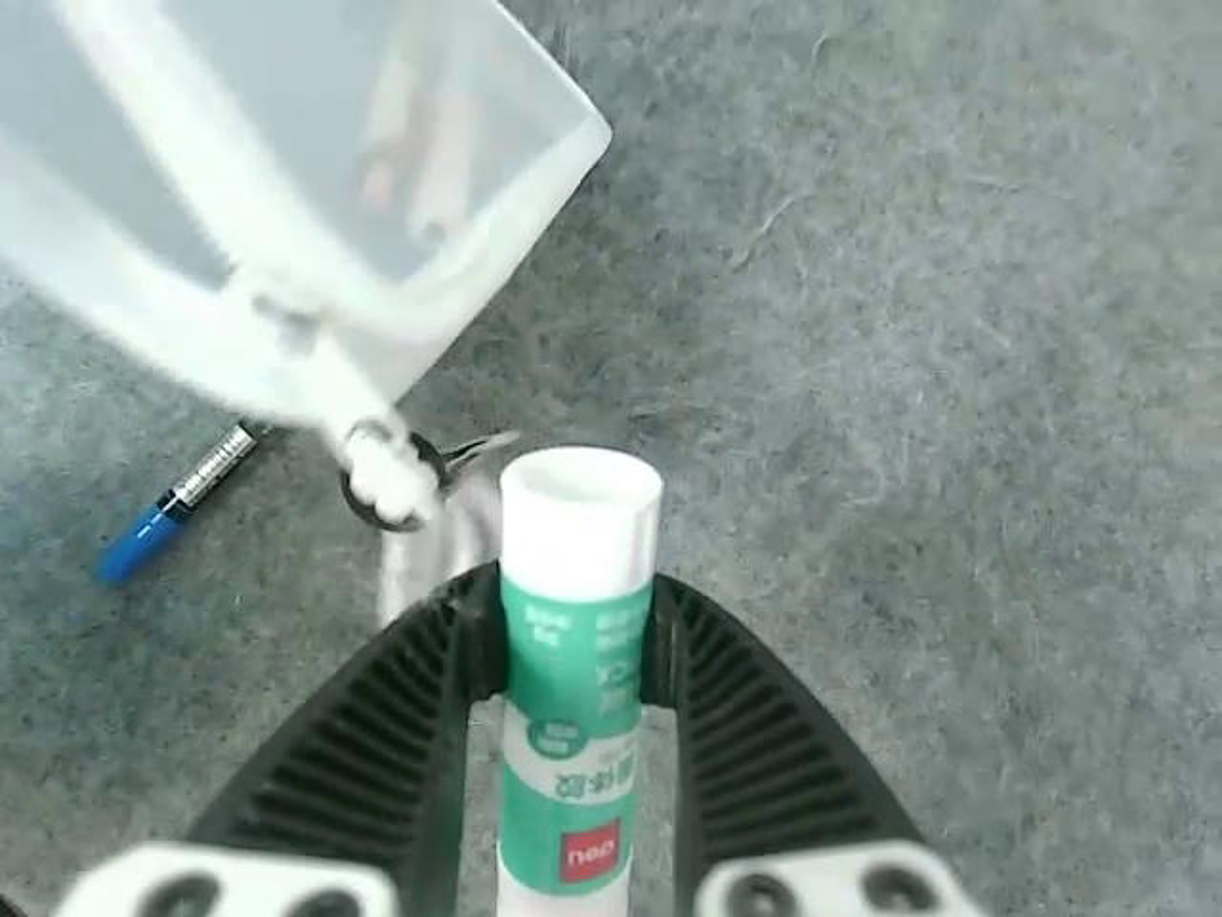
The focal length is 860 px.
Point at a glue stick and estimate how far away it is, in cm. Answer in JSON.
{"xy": [579, 553], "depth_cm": 11.2}
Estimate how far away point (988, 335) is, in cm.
31.1
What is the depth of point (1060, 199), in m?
0.316
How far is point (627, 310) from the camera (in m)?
0.295
